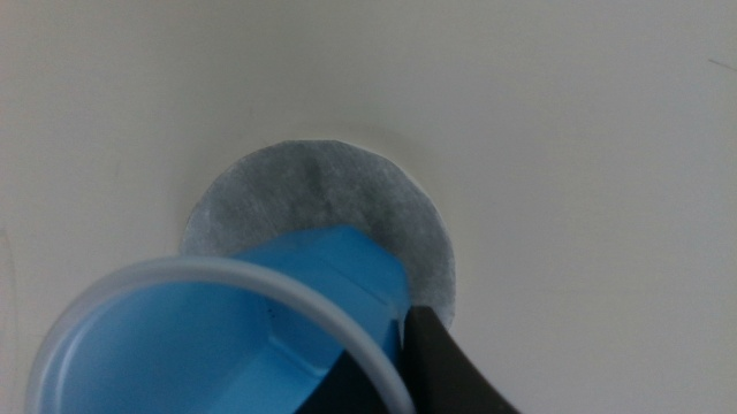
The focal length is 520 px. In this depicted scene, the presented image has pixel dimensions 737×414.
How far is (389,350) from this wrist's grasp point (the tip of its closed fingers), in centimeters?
1.8

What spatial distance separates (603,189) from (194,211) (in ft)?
0.408

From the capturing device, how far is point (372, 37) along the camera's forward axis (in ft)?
0.508

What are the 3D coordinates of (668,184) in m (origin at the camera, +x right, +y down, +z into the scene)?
(0.089, -0.007, 0.151)

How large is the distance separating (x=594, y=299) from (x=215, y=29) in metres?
0.141

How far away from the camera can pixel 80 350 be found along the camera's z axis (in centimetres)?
16.6

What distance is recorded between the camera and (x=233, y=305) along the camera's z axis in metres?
0.154

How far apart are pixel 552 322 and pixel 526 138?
56 millimetres

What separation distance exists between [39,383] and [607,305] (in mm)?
186

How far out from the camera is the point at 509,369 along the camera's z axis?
0.531ft

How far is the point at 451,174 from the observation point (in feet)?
0.513

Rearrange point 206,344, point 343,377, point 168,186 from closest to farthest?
point 343,377 → point 206,344 → point 168,186

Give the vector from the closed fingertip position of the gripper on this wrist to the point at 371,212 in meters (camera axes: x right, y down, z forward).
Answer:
(-0.004, -0.031, 0.035)

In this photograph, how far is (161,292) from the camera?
158 millimetres

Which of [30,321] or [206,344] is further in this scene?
[30,321]

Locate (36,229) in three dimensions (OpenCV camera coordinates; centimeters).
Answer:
(-10.8, 0.7, 17.3)

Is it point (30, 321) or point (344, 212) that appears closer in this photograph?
point (344, 212)

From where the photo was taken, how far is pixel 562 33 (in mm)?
149

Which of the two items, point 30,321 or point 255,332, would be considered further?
point 30,321

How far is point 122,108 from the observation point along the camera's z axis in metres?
0.166

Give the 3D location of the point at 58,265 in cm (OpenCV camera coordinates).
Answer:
(-10.0, 1.8, 17.4)

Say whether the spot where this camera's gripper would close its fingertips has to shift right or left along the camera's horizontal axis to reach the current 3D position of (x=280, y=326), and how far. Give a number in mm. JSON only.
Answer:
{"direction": "left", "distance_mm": 32}

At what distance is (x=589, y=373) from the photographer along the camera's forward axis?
16.0 cm

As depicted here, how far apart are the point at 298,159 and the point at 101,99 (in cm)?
6.8

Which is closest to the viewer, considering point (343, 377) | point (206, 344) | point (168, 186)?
point (343, 377)

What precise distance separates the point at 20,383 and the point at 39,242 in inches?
2.00

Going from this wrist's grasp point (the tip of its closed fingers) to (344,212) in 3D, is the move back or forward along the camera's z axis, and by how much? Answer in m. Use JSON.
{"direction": "forward", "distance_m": 0.036}
